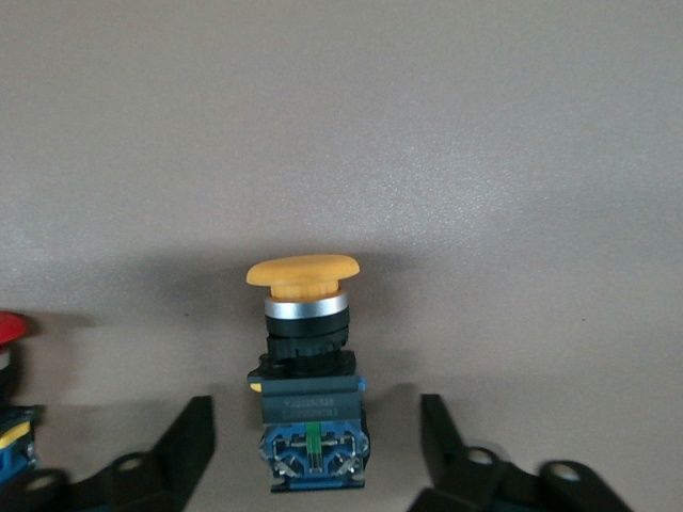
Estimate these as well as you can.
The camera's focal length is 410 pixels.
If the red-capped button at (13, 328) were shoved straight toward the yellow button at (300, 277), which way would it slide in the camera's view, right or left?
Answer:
Right
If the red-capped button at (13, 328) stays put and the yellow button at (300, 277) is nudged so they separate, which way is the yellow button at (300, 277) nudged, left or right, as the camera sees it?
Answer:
Right
